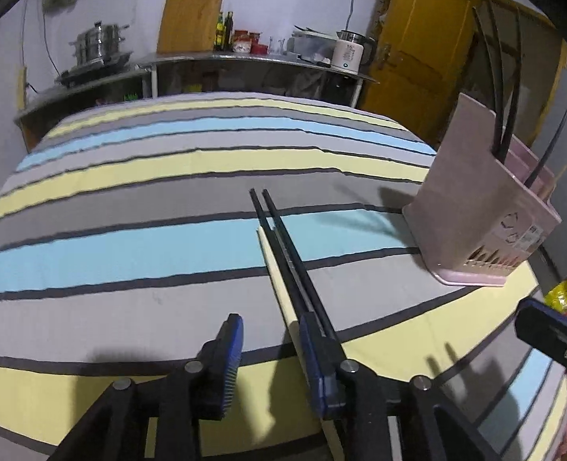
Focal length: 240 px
dist point x=422, y=105 to the basket @ x=470, y=203 = 175.2 cm
nearer of point x=74, y=231 and the metal counter @ x=223, y=56 = Point x=74, y=231
measured depth of the striped tablecloth @ x=138, y=258 = 13.7 cm
estimated 3D distance, the striped tablecloth @ x=138, y=258 to the metal counter @ x=223, y=56 = 104.7 cm
Euclidean point x=157, y=280–point x=285, y=209 = 10.9 cm
closer: point x=138, y=328 or point x=157, y=280 = Point x=138, y=328
the basket @ x=470, y=203 z distance from camera = 14.2 cm
